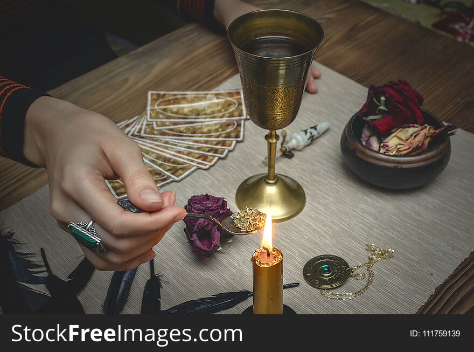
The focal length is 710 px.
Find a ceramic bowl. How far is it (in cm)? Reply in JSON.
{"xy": [390, 163], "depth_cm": 61.4}
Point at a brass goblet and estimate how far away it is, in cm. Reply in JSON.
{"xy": [272, 95], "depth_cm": 55.7}
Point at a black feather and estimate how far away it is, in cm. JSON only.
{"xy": [214, 303], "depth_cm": 55.9}
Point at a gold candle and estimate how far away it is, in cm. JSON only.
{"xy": [267, 275], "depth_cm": 47.6}
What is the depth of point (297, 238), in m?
0.612
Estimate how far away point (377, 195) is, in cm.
64.9
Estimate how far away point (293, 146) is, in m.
0.697
